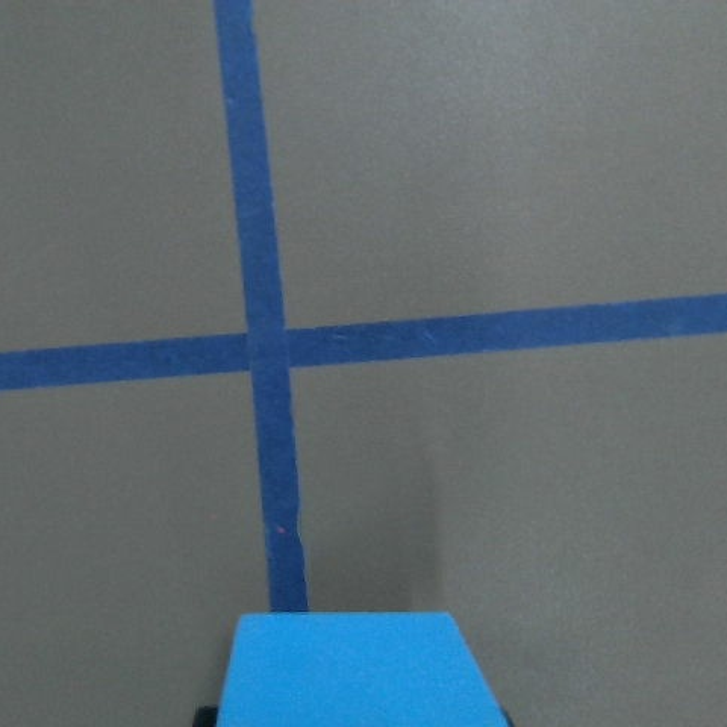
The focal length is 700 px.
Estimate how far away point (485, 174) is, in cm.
18.1
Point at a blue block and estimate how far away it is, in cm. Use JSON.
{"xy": [305, 670], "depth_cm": 13.5}
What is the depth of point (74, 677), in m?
0.186
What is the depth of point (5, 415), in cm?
18.6
